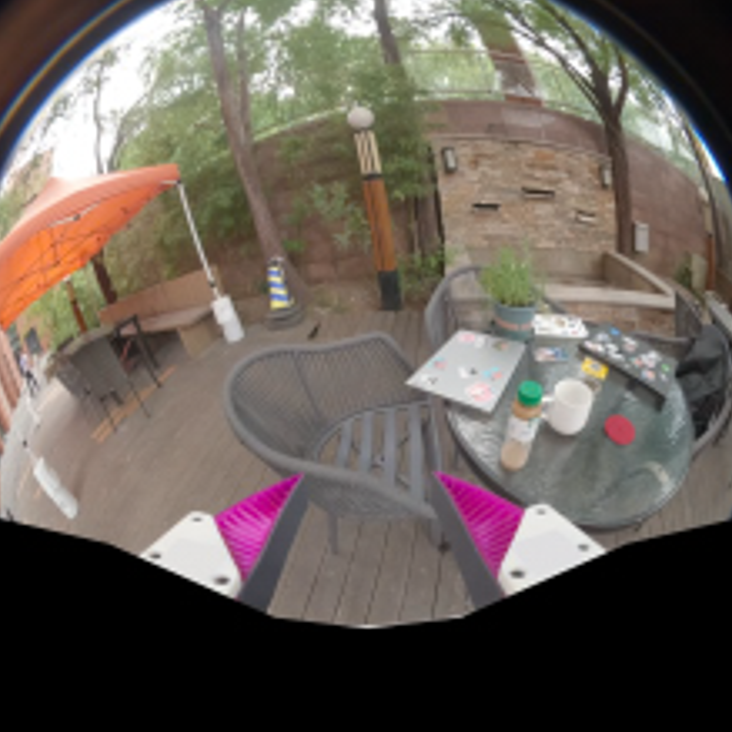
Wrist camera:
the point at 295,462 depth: 0.58 m
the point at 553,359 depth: 0.72 m
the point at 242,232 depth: 2.61 m
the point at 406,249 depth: 2.63 m
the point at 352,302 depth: 2.81 m
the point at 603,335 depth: 0.73 m
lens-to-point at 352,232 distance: 2.46 m
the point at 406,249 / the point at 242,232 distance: 1.69 m
